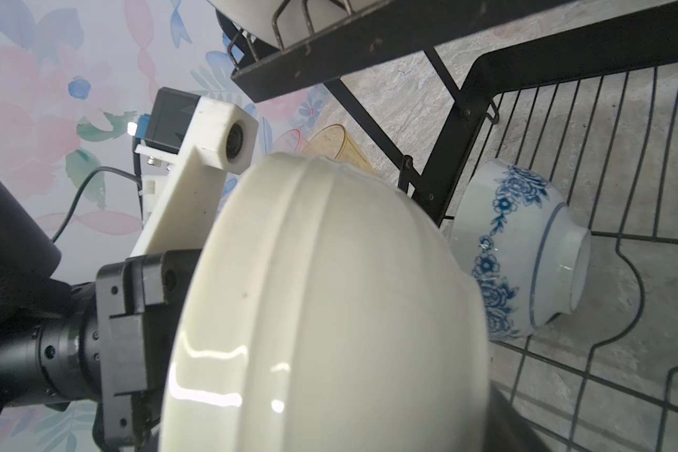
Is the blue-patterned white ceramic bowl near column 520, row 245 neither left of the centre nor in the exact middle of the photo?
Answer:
yes
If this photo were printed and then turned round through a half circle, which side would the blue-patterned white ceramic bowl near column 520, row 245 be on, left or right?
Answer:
left
